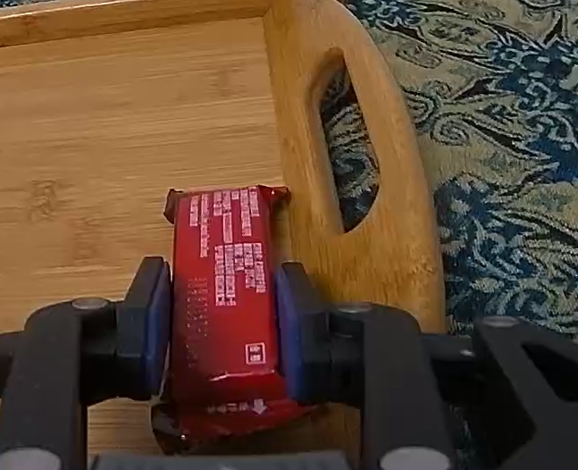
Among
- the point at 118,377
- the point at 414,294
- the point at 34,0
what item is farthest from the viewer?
the point at 34,0

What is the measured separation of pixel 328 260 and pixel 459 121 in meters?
0.099

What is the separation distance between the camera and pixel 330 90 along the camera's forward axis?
0.252 metres

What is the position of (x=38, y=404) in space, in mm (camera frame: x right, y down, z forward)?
(-28, 20, 70)

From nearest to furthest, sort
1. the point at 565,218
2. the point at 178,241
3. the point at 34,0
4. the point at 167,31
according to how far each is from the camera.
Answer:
the point at 178,241
the point at 565,218
the point at 167,31
the point at 34,0

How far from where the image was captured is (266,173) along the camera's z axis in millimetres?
224

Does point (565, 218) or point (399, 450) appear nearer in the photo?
point (399, 450)

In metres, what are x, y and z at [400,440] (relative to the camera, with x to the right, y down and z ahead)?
(0.012, 0.022, 0.068)

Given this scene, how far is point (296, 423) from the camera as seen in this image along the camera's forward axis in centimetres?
14.8

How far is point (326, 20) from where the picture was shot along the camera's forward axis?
247mm

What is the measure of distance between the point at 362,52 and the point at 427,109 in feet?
0.182

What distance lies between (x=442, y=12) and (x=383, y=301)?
22.0cm

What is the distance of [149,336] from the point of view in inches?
3.96

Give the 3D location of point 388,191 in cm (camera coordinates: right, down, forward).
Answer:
(2.6, -1.1, 17.4)

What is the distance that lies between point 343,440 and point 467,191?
0.361ft

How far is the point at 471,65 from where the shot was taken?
0.929 feet

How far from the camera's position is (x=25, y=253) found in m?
0.201

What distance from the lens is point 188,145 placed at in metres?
0.236

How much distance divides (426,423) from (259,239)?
0.113m

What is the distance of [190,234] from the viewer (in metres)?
0.180

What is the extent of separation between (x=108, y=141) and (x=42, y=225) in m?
0.046

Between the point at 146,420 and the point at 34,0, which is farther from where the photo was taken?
the point at 34,0

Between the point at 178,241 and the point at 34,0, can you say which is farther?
the point at 34,0
